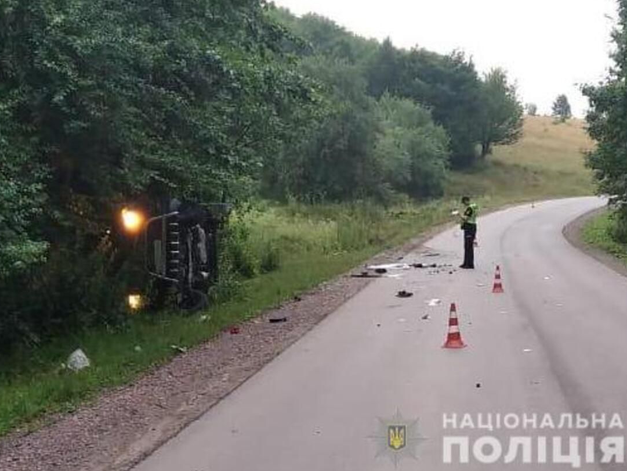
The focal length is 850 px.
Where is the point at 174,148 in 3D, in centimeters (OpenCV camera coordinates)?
(-247, -154, 1496)

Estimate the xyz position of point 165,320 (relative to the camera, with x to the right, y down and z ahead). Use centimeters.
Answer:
(-271, 154, 1539)

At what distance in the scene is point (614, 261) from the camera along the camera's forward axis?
2623cm

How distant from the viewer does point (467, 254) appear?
76.9 feet

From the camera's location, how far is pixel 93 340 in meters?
13.1

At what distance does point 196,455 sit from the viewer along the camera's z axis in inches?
256

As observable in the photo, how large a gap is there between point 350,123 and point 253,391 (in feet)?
178

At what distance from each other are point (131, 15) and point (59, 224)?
3.66 m

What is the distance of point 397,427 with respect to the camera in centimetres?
708

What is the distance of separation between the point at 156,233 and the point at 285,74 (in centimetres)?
432

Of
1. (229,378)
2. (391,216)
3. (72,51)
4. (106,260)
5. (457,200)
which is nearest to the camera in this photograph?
(229,378)

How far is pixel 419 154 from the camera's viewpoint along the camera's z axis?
7829 cm

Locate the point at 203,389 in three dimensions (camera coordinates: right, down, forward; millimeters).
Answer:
(-1181, 1662, 9111)

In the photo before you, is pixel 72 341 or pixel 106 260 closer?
pixel 72 341

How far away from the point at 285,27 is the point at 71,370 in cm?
1255

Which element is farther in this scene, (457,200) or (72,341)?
(457,200)

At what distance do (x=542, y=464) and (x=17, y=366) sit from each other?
799cm

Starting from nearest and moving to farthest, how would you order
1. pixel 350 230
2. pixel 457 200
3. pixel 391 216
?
pixel 350 230
pixel 391 216
pixel 457 200

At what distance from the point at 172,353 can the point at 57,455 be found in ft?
16.7

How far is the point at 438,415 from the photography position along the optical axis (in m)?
7.47

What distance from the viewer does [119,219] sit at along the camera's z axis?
15.5 metres

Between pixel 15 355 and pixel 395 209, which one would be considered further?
pixel 395 209

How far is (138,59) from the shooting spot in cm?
1285
